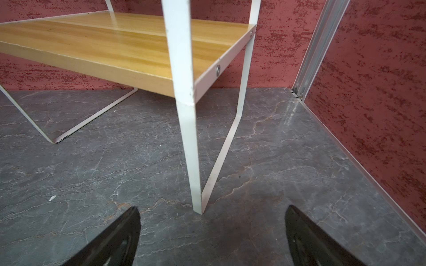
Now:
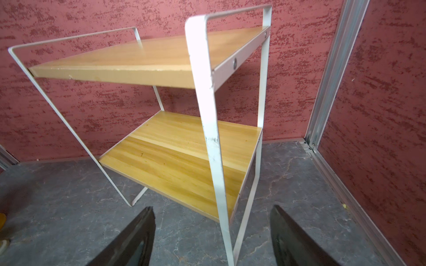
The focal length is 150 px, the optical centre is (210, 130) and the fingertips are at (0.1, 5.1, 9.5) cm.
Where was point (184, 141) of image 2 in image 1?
[134, 26]
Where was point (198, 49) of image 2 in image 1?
out of view
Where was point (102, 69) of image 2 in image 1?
out of view
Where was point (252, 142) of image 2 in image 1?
[239, 30]
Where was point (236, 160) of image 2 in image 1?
[215, 38]
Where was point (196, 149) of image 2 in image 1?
[151, 30]
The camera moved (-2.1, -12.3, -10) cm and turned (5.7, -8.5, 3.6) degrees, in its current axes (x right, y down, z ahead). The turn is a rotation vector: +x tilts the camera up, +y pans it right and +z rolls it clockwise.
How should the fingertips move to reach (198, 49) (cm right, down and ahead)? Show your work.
Match in image 1: out of view, so can't triangulate
Depth by eye ≈ 8.3 cm
Right of the camera ≈ -0.7 cm
Down from the camera ≈ -4.2 cm
Offset = (right, down, depth) - fingertips = (-0.7, -4.2, 8.3) - (0.1, 5.1, 9.5) = (-0.8, -9.3, -1.2) cm
Between the fingers? no
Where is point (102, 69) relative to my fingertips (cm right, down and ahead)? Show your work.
Match in image 1: out of view, so can't triangulate
Depth by eye ≈ 13.4 cm
Right of the camera ≈ -9.7 cm
Down from the camera ≈ -5.1 cm
Offset = (right, down, depth) - fingertips = (-9.7, -5.1, 13.4) - (0.1, 5.1, 9.5) = (-9.8, -10.2, 3.9) cm
Between the fingers? no
